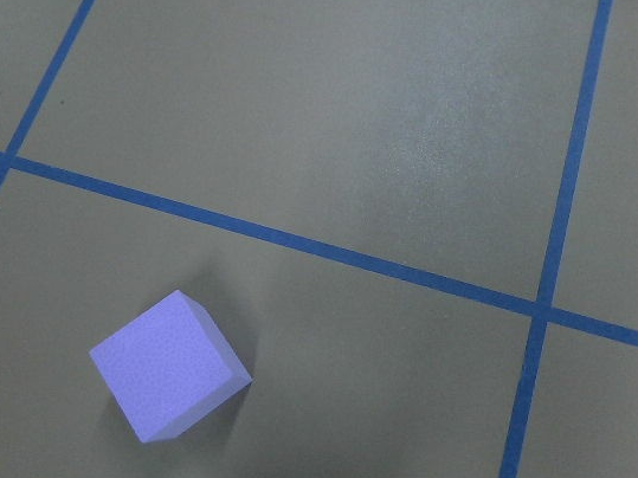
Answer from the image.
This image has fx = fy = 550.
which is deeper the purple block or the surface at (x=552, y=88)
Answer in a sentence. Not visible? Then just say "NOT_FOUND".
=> Of the purple block and the surface at (x=552, y=88), the one farther from the camera is the surface at (x=552, y=88).
